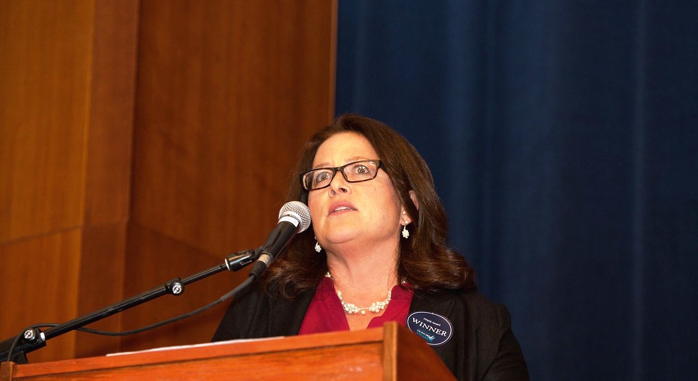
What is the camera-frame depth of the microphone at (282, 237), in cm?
451.8
